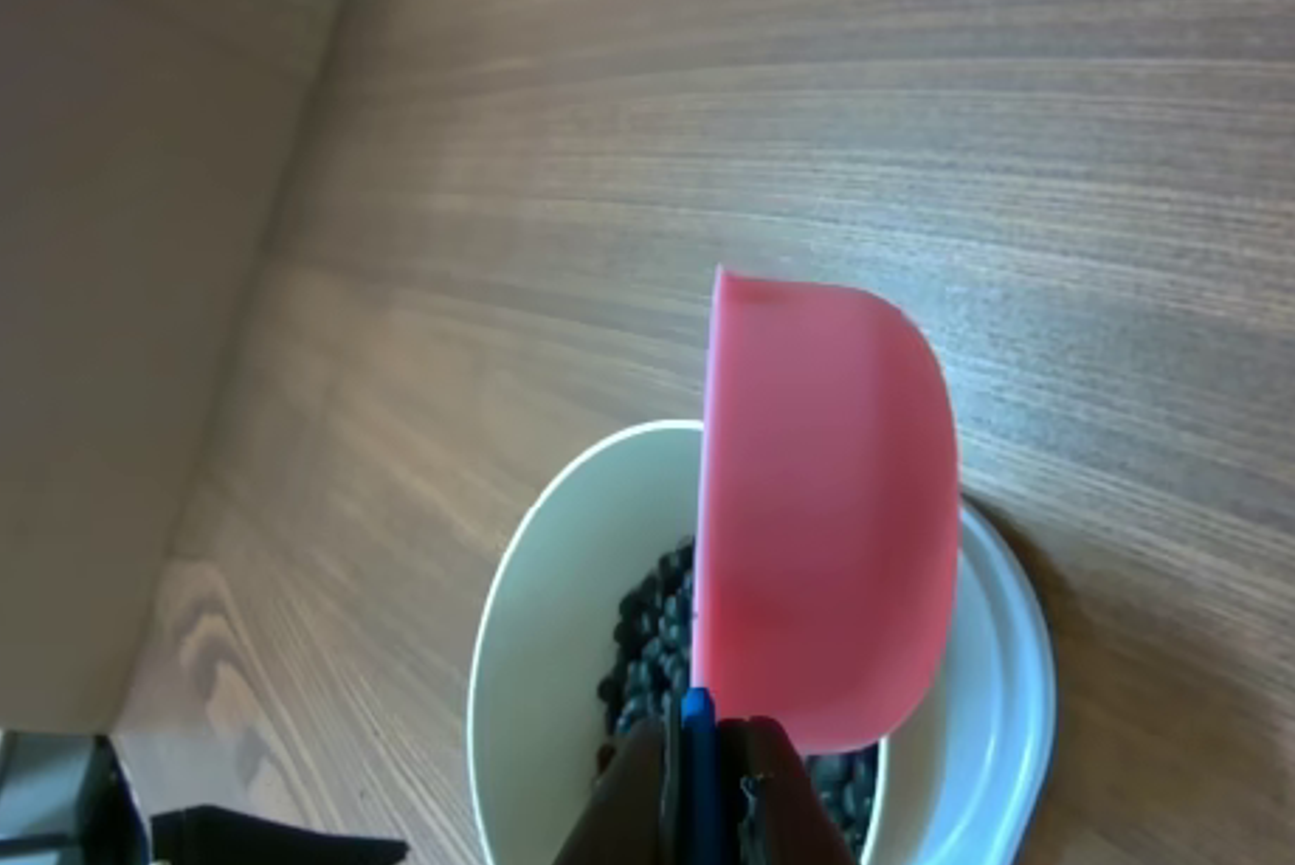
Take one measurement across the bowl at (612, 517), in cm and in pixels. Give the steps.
Actual size ≈ 14.5 cm
Edges: (480, 838), (646, 425)
Size in pixels = √((646 - 480)² + (838 - 425)²) = 445 px
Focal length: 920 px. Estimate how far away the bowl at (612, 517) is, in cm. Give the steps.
Depth = focal length × actual size / size in pixels = 920 × 14.5 / 445 = 30.0 cm
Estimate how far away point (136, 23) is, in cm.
76.5
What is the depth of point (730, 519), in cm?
11.7
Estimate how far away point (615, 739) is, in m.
0.323
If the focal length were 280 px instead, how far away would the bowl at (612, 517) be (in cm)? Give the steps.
Depth = focal length × actual size / size in pixels = 280 × 14.5 / 445 = 9.1 cm
